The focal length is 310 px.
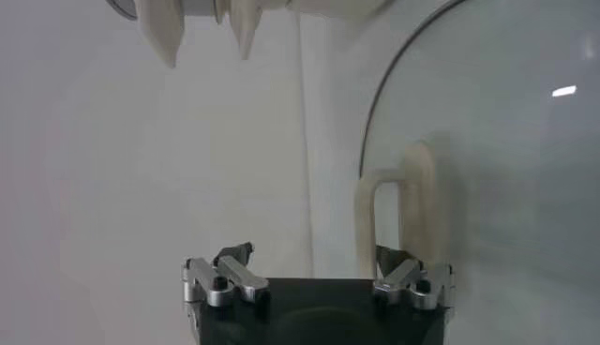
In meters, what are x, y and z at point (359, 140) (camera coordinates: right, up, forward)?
(0.066, 0.038, 0.351)

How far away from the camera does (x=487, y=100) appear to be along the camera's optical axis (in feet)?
0.581

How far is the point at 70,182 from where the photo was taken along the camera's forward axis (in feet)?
1.675

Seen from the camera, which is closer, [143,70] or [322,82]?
[322,82]

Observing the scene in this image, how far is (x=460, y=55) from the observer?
0.632 feet

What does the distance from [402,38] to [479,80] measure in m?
0.091

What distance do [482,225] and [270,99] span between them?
45.1cm

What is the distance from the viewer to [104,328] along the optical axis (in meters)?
0.528

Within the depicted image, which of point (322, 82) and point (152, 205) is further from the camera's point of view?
point (152, 205)

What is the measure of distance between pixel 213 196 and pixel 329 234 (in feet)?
0.734

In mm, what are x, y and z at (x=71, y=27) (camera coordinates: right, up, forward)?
(-376, 239, 499)

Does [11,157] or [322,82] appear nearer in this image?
[322,82]

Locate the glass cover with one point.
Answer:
(488, 141)

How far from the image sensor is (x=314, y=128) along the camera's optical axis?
51.2 centimetres

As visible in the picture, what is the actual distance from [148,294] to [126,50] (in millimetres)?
424

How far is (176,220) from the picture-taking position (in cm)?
54.6

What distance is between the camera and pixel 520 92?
158 mm

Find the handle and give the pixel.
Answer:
[394,216]

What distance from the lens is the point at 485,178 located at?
0.605 feet
